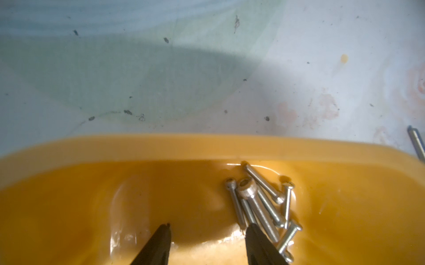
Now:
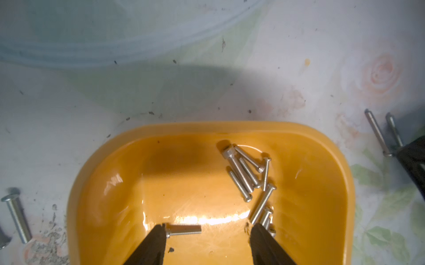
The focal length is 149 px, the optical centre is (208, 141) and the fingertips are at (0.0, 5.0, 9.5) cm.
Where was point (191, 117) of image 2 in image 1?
[187, 121]
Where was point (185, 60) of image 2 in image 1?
[181, 39]
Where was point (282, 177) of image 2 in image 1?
[309, 211]
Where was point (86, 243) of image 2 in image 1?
out of view
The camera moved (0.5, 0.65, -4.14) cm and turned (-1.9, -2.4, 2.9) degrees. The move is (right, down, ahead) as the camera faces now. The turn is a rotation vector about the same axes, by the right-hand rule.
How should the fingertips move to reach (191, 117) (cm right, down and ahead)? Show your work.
Match in image 1: (187, 121)
Lens distortion: small
With the camera's turn undone = (187, 121) rotated by (1.9, 2.4, -2.9) degrees = (192, 117)
Shift in x = 192 - 191 = 1 px, too small to triangulate
Estimated depth ~ 13.8 cm
Right of the camera = (x - centre x) * depth / focal length = (191 - 208) * 13.8 / 149 = -1.6 cm
Down from the camera = (y - centre y) * depth / focal length = (117 - 141) * 13.8 / 149 = -2.2 cm
From the fingertips = (right, down, depth) - fingertips = (-1.6, -2.2, 13.8) - (0.0, 5.0, 9.5) = (-1.6, -7.2, 4.3) cm
Would the fingertips close on that exact spot? no
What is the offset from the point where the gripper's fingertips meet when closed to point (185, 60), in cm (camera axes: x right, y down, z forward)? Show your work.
Match in image 1: (181, 39)
Lens distortion: small
With the camera's turn undone = (181, 39) rotated by (1.9, 2.4, -2.9) degrees = (182, 34)
Shift in y = 34 - 60 = -26 px
Pixels from centre = 34 - 141 = -107 px
Depth = (focal length * move down - pixels from centre * move ahead) / shift = (149 * 0.65 - (-107) * (-4.14)) / (-26) = (96.85 - 442.98) / (-26) = -346.13 / (-26) = 13.3 cm
Right of the camera ~ -2.0 cm
Down from the camera ~ -6.8 cm
From the fingertips = (right, down, depth) - fingertips = (-2.0, -6.8, 13.3) - (0.0, 5.0, 9.5) = (-2.0, -11.8, 3.8) cm
Would the fingertips close on that exact spot? no
